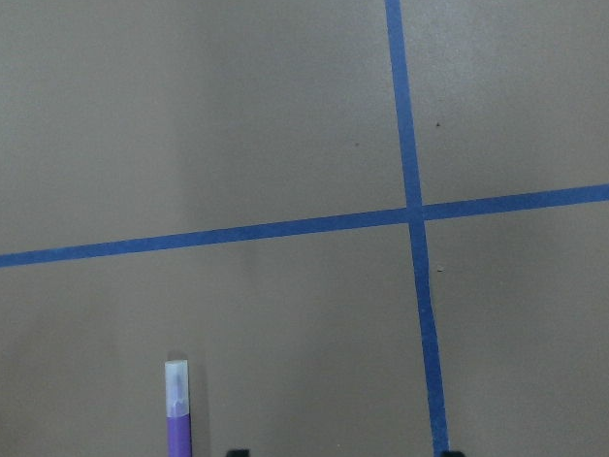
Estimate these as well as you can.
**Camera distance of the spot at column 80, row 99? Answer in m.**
Close to 0.353 meters.

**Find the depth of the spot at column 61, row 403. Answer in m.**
Estimated at 0.337 meters.

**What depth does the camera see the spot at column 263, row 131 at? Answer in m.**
It's about 0.321 meters away.

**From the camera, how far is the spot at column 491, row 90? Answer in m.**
I'd estimate 0.291 meters.

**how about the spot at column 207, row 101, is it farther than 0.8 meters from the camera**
no

